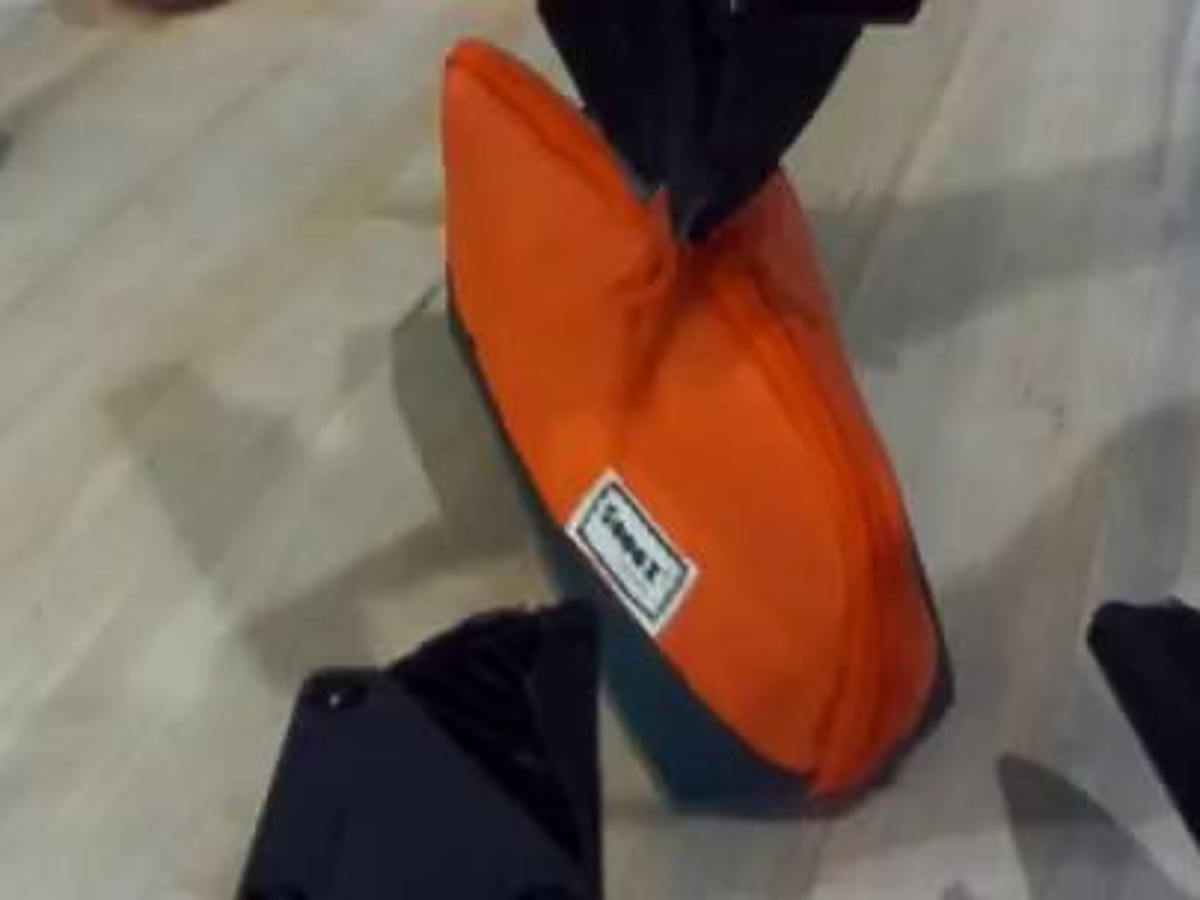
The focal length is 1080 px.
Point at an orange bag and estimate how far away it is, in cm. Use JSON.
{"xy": [649, 343], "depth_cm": 23.6}
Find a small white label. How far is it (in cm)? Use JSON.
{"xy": [628, 548], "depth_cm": 24.9}
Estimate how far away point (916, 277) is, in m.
0.377
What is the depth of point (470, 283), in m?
0.307
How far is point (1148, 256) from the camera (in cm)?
38.1
